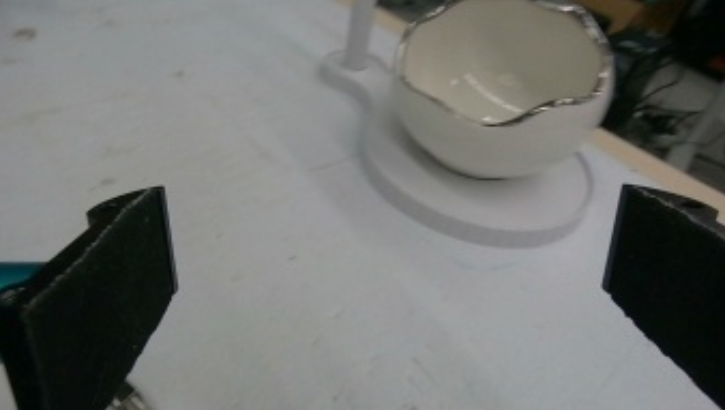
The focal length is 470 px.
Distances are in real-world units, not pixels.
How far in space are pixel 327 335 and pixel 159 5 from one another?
44.4 centimetres

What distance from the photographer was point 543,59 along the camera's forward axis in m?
0.313

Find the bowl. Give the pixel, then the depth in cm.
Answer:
(496,89), 34.5 cm

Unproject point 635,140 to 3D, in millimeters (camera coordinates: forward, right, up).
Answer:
(1776, 1017, 241)

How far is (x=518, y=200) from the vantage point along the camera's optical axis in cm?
30.6

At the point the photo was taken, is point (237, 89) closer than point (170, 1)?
Yes

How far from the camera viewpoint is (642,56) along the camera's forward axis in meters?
1.536

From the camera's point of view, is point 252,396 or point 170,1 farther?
point 170,1

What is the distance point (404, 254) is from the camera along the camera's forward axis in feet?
0.903

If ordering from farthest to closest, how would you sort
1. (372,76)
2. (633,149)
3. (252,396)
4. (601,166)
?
(633,149) > (372,76) > (601,166) > (252,396)

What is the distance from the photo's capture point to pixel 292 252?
26.3 centimetres

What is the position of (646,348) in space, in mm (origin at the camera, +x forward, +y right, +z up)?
(252, 147, -75)

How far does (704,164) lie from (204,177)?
194.5 cm

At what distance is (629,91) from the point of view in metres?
1.643

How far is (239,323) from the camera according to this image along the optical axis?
224mm

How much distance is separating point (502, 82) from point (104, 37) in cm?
36.2

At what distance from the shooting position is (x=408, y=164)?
0.319m

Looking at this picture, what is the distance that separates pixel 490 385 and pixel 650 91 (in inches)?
86.67
